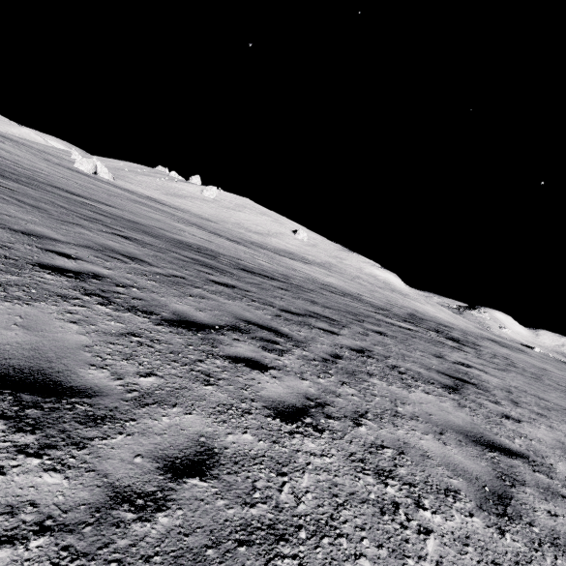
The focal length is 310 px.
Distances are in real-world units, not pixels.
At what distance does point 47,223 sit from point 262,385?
7.40 metres

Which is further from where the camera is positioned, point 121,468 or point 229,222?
point 229,222

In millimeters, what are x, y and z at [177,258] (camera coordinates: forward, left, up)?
(9855, 3328, 750)

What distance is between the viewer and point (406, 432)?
374 cm

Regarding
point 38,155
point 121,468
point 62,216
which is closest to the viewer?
point 121,468

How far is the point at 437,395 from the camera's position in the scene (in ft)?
19.3

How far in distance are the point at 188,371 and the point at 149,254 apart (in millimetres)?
6340

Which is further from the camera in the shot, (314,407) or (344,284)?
(344,284)

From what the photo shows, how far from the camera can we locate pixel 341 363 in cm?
553

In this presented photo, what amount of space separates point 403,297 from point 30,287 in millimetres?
60826

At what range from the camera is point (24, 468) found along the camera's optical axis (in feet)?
5.25

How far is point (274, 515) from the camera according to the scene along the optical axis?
189cm

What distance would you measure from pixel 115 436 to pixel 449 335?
81.1 ft

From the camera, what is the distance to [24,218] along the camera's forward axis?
7.25 m

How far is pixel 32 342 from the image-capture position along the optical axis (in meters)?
2.70

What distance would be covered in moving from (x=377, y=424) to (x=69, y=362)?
3.29m

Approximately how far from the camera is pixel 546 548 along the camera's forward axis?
2.56 metres

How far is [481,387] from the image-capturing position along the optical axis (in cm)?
821

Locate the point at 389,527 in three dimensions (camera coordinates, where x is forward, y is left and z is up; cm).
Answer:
(214, -75, -173)

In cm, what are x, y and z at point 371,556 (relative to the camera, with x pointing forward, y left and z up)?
(185, -54, -167)

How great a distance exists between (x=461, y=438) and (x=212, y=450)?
12.1 ft

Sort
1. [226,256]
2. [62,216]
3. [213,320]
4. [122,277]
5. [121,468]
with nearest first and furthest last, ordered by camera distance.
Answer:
[121,468] < [213,320] < [122,277] < [62,216] < [226,256]

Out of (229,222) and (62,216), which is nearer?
(62,216)
